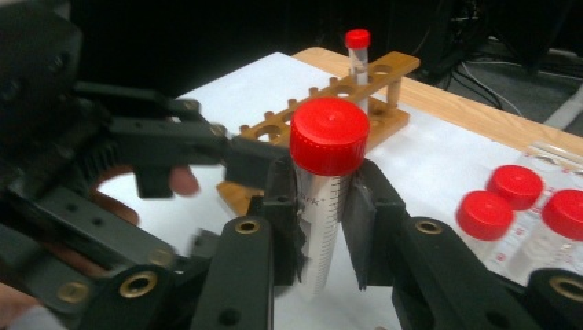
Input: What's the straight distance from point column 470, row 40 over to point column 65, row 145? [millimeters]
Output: Roughly 1997 millimeters.
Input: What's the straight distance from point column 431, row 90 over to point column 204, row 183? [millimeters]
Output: Roughly 368 millimeters.
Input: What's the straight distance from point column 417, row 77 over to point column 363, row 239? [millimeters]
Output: Roughly 1716 millimeters.
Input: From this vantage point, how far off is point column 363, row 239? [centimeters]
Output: It's 7.5 centimeters away.
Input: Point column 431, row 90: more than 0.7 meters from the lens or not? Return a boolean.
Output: false
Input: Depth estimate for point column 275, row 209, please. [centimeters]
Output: 7.1 centimeters or so.
